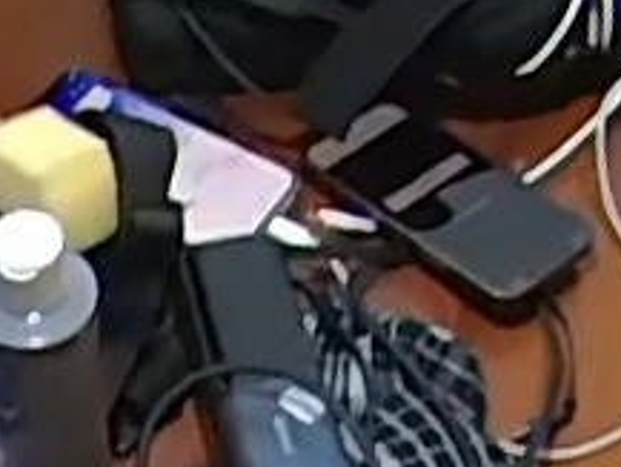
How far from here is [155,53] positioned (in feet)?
2.85

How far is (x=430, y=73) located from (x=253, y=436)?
0.831 feet

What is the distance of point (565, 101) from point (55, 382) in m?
0.33

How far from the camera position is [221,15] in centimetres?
84.7

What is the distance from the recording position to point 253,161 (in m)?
0.83

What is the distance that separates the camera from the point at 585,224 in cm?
81.6

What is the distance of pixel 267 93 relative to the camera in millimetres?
880

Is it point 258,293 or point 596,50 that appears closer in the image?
point 258,293

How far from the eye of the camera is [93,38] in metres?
1.01

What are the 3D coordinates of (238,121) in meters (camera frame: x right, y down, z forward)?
(-0.038, -0.059, 0.862)

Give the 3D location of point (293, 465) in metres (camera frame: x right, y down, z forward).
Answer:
(-0.007, 0.094, 0.665)

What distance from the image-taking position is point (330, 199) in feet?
2.69

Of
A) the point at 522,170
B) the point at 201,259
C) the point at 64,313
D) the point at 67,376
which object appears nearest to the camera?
the point at 64,313

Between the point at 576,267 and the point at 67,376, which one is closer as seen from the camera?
the point at 67,376

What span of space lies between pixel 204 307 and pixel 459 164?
163mm

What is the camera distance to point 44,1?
994 millimetres

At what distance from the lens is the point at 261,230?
2.609 feet

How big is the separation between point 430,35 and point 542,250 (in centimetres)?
12.2

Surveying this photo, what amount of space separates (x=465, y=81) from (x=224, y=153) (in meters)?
0.13

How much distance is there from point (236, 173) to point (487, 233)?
0.13 m

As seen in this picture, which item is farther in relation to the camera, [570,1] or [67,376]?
[570,1]

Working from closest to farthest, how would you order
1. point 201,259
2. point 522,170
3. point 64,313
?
point 64,313 → point 201,259 → point 522,170

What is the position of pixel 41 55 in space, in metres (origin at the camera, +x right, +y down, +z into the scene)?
(-0.166, -0.109, 0.996)
